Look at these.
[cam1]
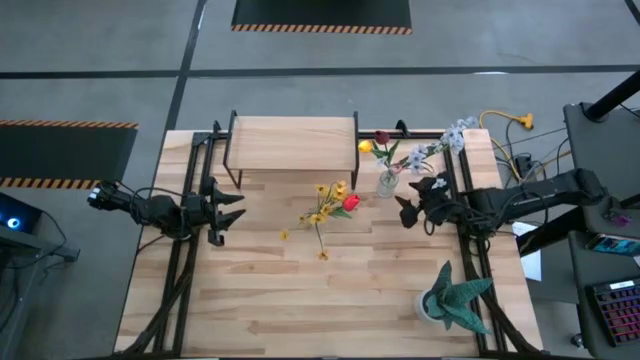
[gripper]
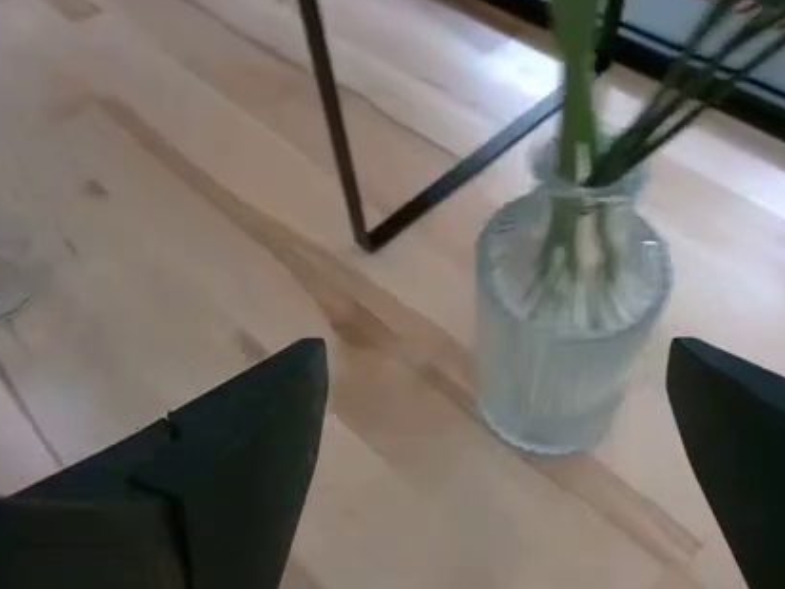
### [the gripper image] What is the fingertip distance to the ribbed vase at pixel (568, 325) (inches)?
~2.8 inches

